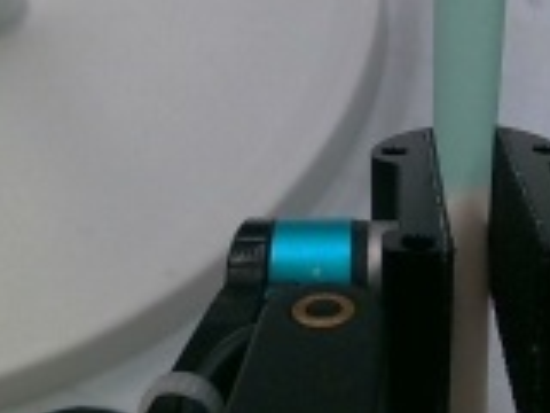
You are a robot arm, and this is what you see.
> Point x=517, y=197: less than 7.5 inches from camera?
yes
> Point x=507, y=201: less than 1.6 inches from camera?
no
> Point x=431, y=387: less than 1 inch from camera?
no
